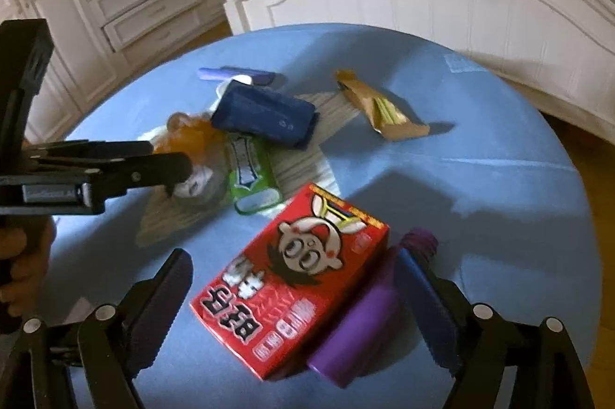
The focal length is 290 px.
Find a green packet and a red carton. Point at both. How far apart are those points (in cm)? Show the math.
Green packet: pixel (253, 186), depth ≈ 17.4 cm
Red carton: pixel (294, 275), depth ≈ 11.7 cm
Gap across the image ≈ 4.3 cm
Depth gap = 17.4 - 11.7 = 5.7 cm
Total distance = sqrt(gap across the image^2 + depth gap^2) = sqrt(4.3^2 + 5.7^2) = 7.1 cm
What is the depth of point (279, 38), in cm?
35.6
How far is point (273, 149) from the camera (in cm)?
21.8
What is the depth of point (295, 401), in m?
0.106
